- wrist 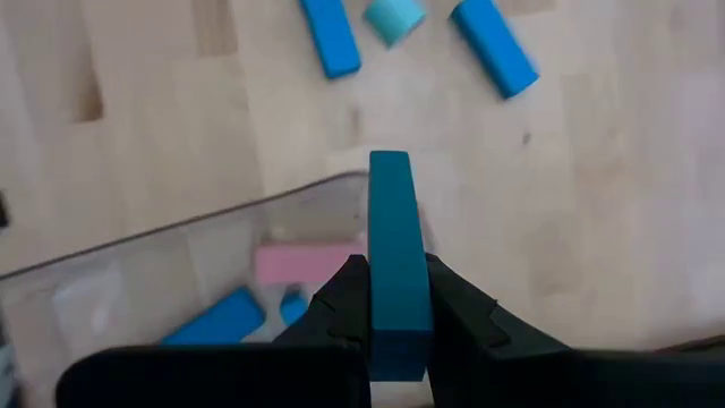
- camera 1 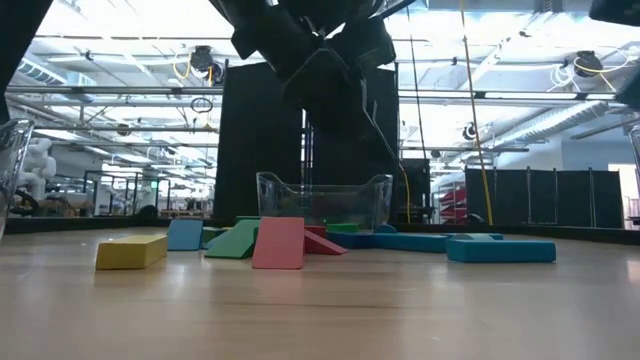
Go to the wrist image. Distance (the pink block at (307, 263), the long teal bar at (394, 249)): 16.6 centimeters
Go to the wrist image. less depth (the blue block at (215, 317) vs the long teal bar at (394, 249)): the long teal bar
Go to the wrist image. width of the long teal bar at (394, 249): 1.4 centimeters
